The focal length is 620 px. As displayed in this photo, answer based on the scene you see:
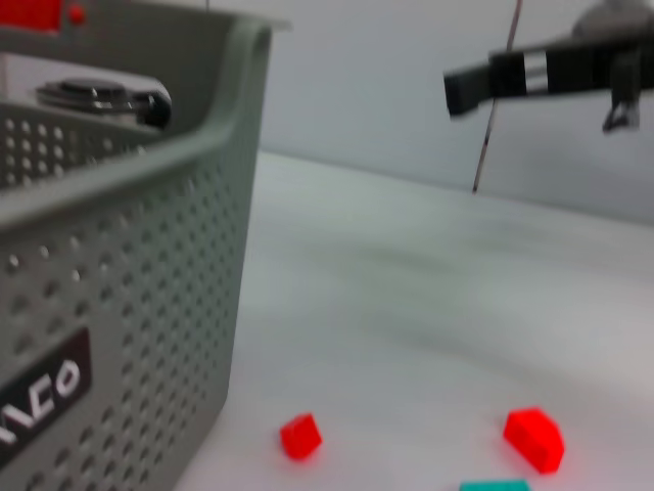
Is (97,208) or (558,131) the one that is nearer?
(97,208)

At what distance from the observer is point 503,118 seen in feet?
2.522

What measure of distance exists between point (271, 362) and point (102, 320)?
0.206 metres

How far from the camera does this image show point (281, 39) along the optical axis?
0.819 metres

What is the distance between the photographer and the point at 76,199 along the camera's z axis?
13.8cm

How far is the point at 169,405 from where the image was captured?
23.0 cm

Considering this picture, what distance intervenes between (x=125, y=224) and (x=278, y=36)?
27.59 inches

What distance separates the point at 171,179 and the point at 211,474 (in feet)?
0.492

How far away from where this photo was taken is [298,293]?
463 mm

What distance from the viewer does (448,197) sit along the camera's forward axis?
756 mm

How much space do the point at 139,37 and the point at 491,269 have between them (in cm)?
36.6

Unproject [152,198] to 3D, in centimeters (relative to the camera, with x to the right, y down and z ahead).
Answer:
(-5.0, -1.5, 18.6)

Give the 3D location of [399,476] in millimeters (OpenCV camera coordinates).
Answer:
(37, 106, 295)

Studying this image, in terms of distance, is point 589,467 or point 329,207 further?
point 329,207

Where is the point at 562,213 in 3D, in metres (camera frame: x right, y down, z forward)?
(0.291, -0.044, 0.753)

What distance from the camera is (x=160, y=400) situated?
0.729 feet

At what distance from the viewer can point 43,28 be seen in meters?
0.321

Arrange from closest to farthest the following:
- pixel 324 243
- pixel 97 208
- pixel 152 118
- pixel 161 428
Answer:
pixel 97 208, pixel 161 428, pixel 152 118, pixel 324 243

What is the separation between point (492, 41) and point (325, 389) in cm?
55.1

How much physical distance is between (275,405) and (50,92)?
0.957 ft

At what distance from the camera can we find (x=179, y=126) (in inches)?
12.21

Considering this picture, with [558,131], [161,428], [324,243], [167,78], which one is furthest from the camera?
[558,131]

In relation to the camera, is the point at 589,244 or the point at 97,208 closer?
the point at 97,208
